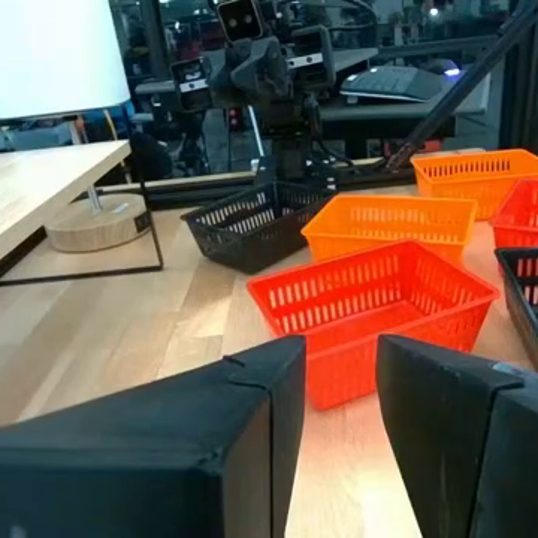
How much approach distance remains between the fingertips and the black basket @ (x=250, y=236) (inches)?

15.6 in

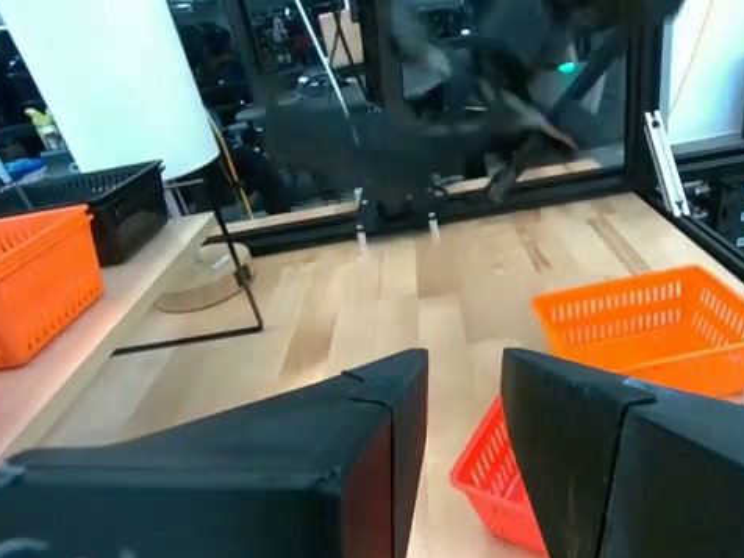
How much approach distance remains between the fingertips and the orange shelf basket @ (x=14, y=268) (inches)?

6.9 in

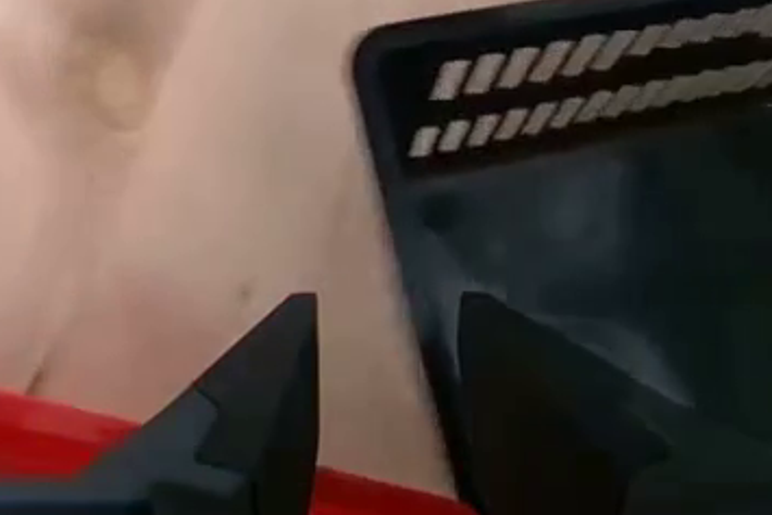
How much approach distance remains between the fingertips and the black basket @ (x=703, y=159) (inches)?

3.0 in

